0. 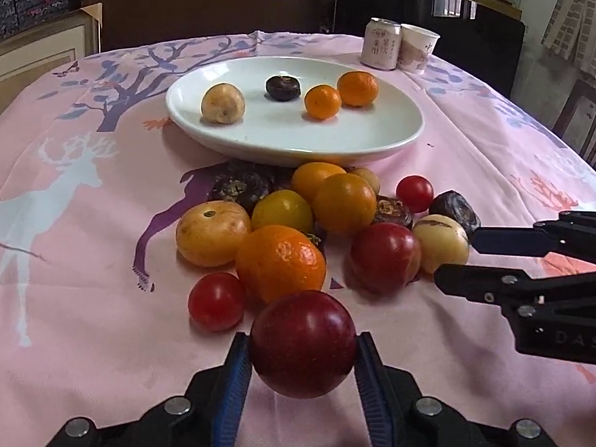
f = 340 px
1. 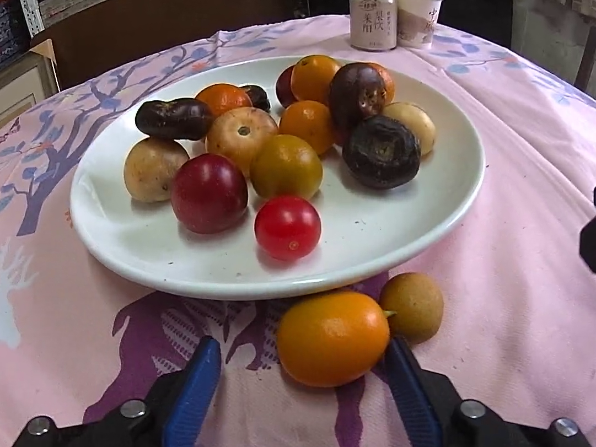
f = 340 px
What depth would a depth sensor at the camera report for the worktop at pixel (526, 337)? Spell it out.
thirteen centimetres

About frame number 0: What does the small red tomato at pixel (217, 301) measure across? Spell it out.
three centimetres

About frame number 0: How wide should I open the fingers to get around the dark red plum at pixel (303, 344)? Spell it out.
four centimetres

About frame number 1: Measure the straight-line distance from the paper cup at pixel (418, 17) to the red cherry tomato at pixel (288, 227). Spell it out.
forty-one centimetres

